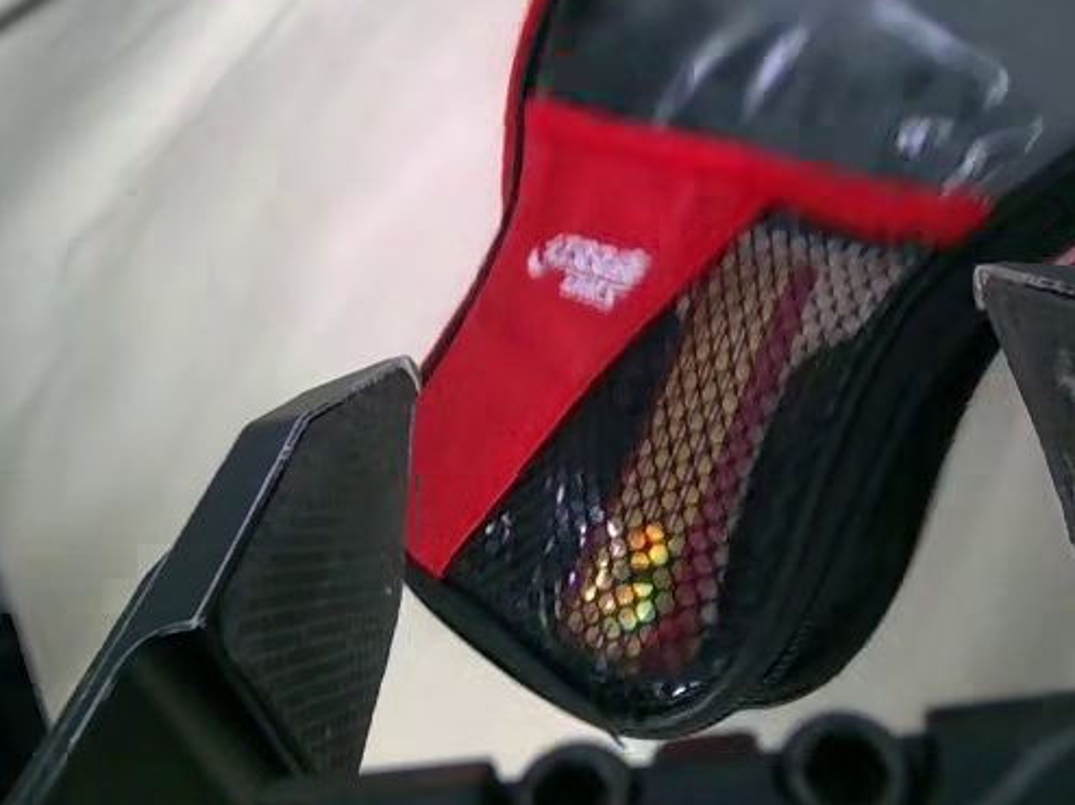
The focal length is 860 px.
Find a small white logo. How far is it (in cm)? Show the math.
Position in the image: (584, 264)
Endpoints: (580, 300), (593, 240)
Size in the image = √((593 - 580)² + (300 - 240)²) = 61 px
Real size ≈ 1.3 cm
Depth = focal length × real size / size in the image = 860 × 1.3 / 61 = 18.3 cm
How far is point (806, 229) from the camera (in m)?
0.167
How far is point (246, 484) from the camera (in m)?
0.071
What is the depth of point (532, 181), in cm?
20.7
